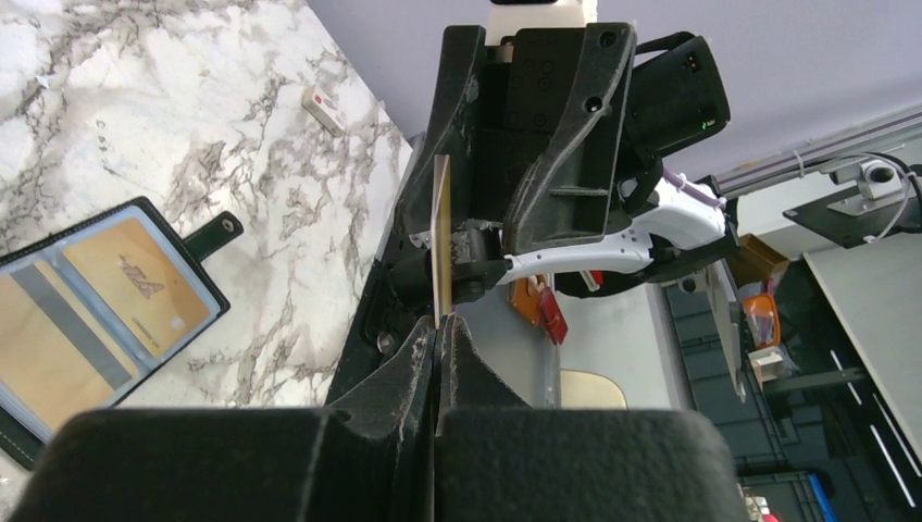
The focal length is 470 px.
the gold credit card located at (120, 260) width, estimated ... 4.9 cm
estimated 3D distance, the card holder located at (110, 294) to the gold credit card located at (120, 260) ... 2.4 cm
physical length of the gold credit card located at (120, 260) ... 8.6 cm
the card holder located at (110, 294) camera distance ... 29.7 cm
